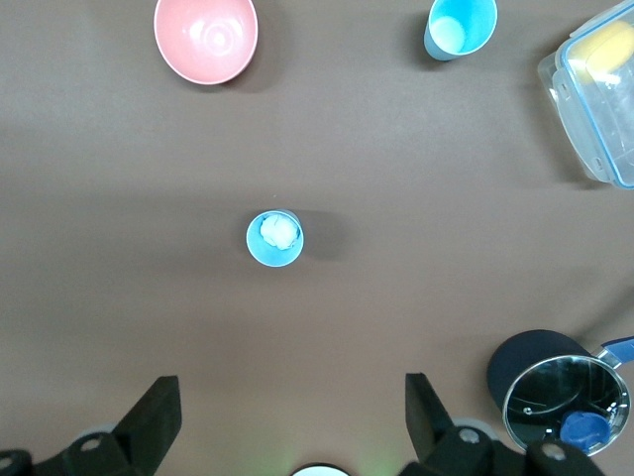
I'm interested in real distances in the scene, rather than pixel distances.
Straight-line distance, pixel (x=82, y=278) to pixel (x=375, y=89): 55 cm.
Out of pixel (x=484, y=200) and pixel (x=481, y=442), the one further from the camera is pixel (x=484, y=200).
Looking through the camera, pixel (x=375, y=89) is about 53 cm away.
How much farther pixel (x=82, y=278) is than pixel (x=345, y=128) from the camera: 9 cm.
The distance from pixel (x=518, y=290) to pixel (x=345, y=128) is 36 cm.
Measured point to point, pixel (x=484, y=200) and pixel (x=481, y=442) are 51 cm apart.
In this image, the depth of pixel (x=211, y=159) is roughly 57 cm.
